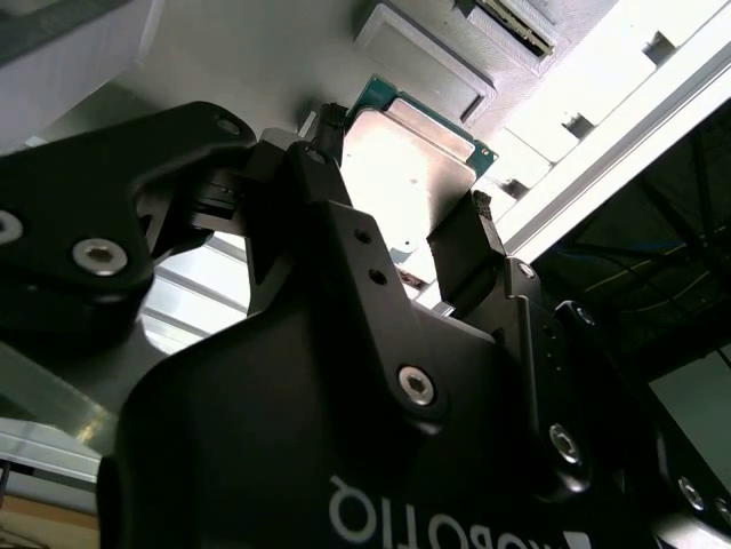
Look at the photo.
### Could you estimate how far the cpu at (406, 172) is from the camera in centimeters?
~15.6 centimetres

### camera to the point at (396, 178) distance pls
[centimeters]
~15.7 centimetres

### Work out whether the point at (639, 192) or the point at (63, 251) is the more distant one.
The point at (639, 192)

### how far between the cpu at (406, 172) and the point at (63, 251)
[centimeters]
~11.3 centimetres

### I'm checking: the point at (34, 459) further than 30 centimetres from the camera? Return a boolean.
True

